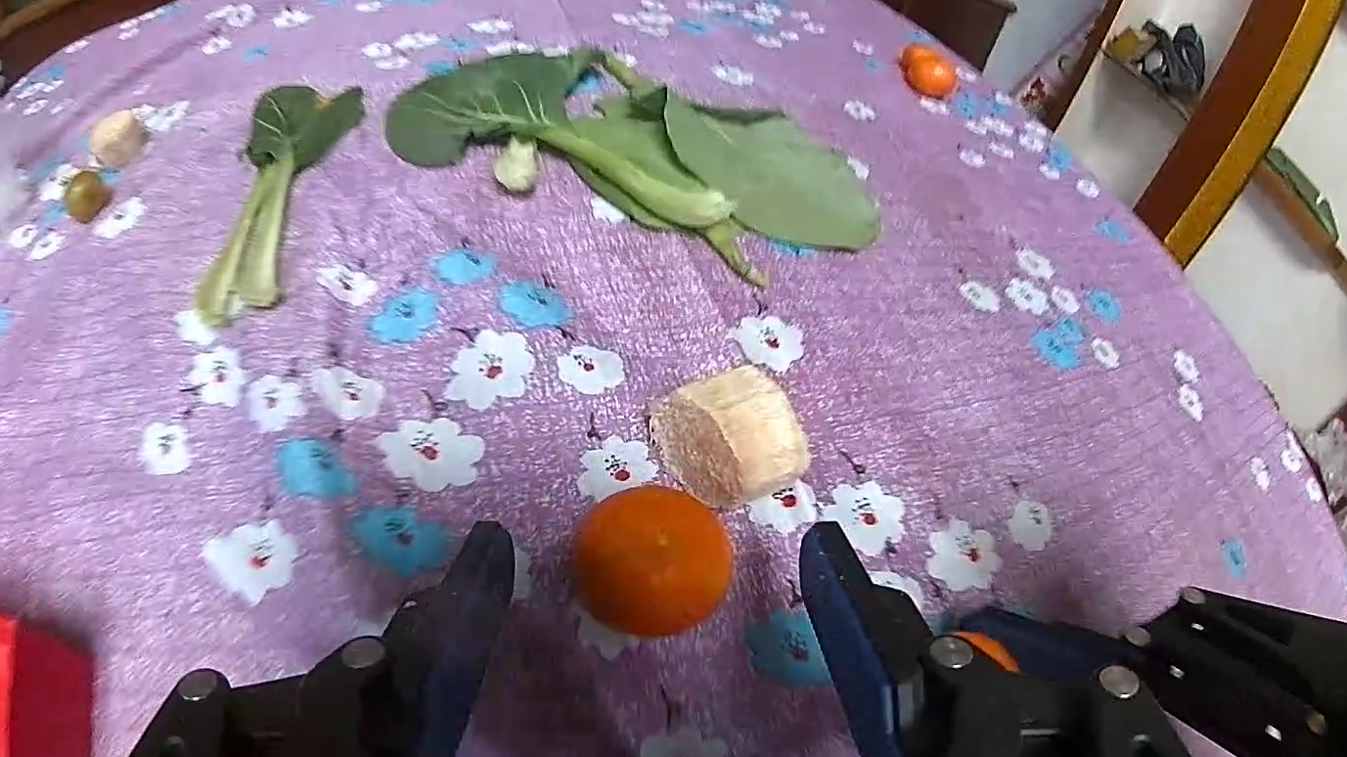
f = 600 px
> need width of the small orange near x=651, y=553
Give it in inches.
Just about 1.3 in.
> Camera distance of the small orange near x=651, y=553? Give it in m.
Roughly 0.116 m.
